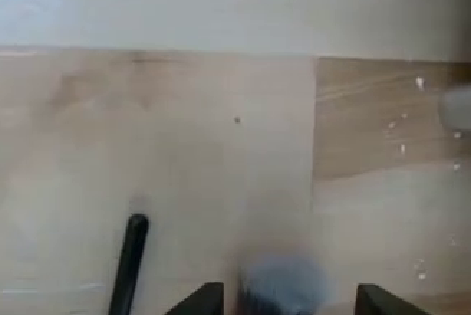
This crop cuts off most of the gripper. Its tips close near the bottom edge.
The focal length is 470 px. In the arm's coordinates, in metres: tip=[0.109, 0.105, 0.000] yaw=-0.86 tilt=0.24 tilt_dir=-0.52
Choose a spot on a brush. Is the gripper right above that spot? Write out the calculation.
Brush: at (283, 284)
Where the gripper would land: (274, 275)
Offset right in the picture ≈ 0.002 m
Offset up in the picture ≈ -0.003 m
Picture right, in the arm's axes = (cos(yaw), sin(yaw)) = (cos(-0.86), sin(-0.86)) = (0.652, -0.758)
Picture up, in the arm's axes = (-sin(yaw), cos(yaw)) = (0.758, 0.652)
Move = offset right · picture right + offset up · picture up = 0.002 · (0.652, -0.758) + (-0.003) · (0.758, 0.652) = (-0.001, -0.003) m
Goal = tip + move = (0.109, 0.105) + (-0.001, -0.003) = (0.108, 0.102) m
Distance to move = √((-0.001)² + (-0.003)²) = 0.003 m
Lined up (within 0.02 m)? 0.003 < 0.02, so yes
